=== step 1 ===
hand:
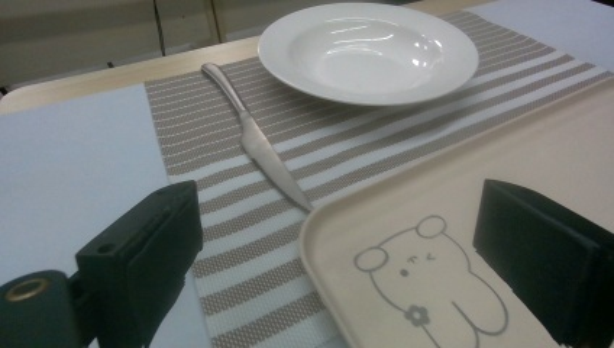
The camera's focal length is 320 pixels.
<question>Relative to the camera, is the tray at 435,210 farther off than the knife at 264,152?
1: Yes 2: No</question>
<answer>2: No</answer>
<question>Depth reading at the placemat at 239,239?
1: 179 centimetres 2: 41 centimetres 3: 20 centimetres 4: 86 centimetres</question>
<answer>3: 20 centimetres</answer>
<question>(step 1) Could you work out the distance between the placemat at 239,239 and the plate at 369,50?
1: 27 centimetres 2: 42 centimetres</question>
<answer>1: 27 centimetres</answer>
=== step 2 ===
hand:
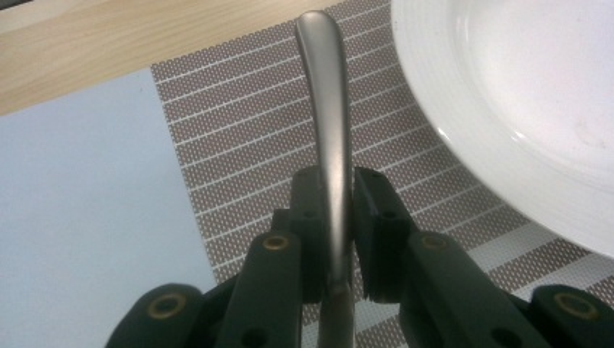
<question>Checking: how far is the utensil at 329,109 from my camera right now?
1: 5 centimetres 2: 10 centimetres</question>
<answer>2: 10 centimetres</answer>
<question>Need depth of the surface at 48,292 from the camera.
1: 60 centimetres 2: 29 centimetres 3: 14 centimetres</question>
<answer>3: 14 centimetres</answer>
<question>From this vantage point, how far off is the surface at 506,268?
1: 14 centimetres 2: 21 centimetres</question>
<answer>1: 14 centimetres</answer>
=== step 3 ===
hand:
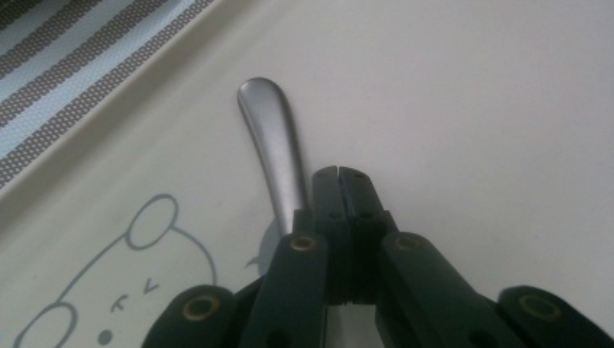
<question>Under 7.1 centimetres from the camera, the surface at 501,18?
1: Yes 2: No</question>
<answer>2: No</answer>
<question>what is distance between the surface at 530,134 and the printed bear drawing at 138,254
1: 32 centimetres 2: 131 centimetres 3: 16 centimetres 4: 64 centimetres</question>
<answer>3: 16 centimetres</answer>
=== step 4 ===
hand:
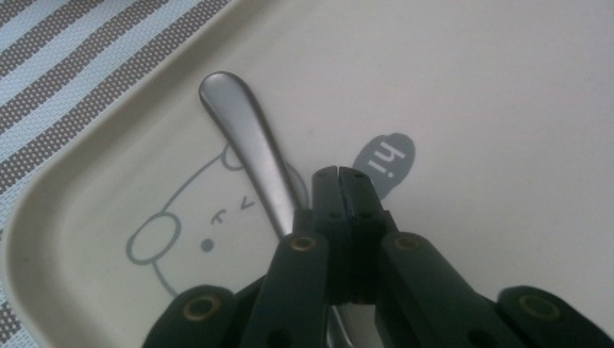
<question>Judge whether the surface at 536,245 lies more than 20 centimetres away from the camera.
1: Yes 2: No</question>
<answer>2: No</answer>
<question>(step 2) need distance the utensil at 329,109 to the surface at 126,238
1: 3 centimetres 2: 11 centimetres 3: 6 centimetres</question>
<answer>2: 11 centimetres</answer>
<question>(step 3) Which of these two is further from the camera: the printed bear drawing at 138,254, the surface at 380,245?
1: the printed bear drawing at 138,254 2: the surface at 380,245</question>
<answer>1: the printed bear drawing at 138,254</answer>
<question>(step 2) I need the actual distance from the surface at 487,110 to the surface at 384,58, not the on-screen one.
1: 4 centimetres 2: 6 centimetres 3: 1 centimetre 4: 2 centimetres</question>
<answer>2: 6 centimetres</answer>
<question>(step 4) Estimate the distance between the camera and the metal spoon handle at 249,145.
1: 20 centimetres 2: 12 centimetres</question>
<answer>2: 12 centimetres</answer>
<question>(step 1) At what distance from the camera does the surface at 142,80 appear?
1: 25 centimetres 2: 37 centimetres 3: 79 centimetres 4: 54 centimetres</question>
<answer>2: 37 centimetres</answer>
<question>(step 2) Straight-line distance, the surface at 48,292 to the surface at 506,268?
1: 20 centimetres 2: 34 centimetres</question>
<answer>1: 20 centimetres</answer>
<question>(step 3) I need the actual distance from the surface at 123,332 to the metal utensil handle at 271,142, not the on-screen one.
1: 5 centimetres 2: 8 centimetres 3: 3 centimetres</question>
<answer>2: 8 centimetres</answer>
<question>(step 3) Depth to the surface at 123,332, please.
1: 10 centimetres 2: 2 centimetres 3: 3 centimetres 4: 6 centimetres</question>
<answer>1: 10 centimetres</answer>
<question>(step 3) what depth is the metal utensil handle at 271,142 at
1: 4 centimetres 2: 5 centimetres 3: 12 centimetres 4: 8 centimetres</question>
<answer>3: 12 centimetres</answer>
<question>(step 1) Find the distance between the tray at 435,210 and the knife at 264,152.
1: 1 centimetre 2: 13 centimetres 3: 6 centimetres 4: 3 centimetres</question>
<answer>2: 13 centimetres</answer>
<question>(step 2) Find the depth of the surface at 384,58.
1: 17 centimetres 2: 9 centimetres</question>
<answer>1: 17 centimetres</answer>
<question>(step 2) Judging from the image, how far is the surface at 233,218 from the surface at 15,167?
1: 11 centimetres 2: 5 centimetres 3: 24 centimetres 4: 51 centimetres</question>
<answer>1: 11 centimetres</answer>
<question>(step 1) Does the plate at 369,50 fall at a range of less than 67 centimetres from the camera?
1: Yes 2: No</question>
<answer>1: Yes</answer>
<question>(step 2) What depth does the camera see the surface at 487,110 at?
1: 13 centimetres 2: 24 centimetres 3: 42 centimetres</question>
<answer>1: 13 centimetres</answer>
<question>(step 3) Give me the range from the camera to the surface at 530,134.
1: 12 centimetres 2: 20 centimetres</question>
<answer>1: 12 centimetres</answer>
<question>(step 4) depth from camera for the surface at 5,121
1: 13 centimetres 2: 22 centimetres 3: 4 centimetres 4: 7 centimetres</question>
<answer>1: 13 centimetres</answer>
